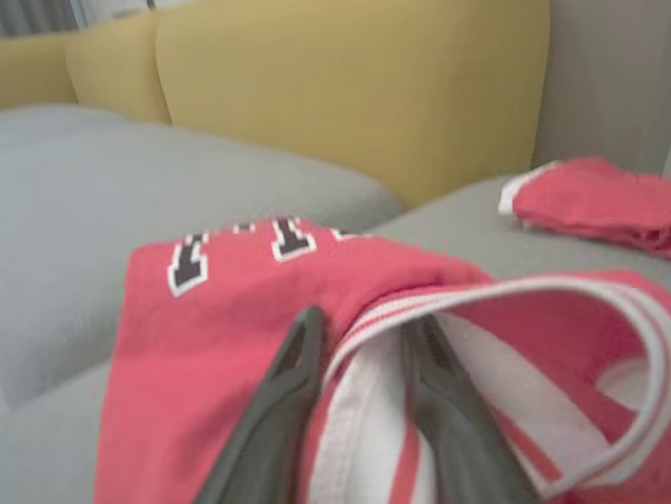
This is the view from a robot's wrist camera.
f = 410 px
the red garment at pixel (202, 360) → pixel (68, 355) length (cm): 36.4
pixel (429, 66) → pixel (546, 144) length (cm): 34.8
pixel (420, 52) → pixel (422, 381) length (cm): 63.5
